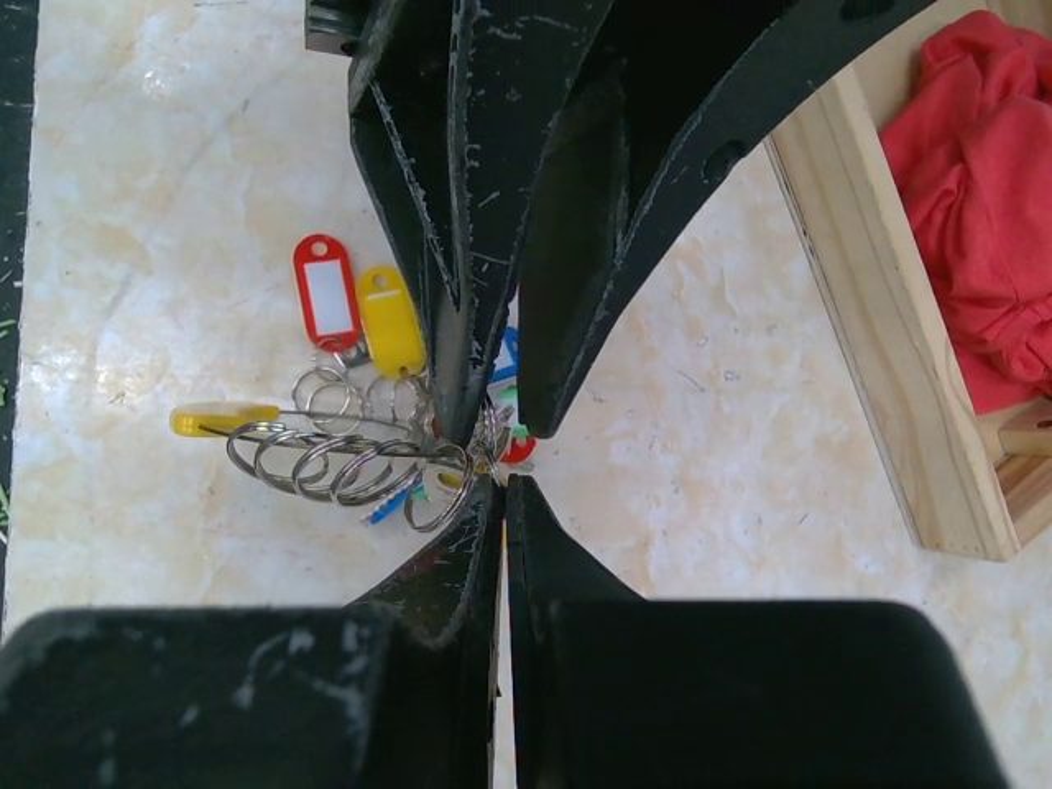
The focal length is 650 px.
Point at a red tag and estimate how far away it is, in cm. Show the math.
Pixel: (326, 296)
Endpoints: (316, 236), (337, 350)
Size in the image = √((337 - 316)² + (350 - 236)²) = 116 px
Real size ≈ 4.8 cm
Depth = focal length · real size / size in the image = 650 · 4.8 / 116 = 26.9 cm
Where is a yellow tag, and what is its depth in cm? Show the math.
Pixel: (388, 316)
Endpoints: (376, 268), (403, 373)
Size in the image = √((403 - 376)² + (373 - 268)²) = 108 px
Real size ≈ 4.5 cm
Depth = focal length · real size / size in the image = 650 · 4.5 / 108 = 27.1 cm
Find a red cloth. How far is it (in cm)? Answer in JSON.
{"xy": [970, 147], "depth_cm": 32.3}
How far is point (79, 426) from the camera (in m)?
0.231
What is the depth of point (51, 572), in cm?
22.6
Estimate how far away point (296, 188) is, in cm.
26.2
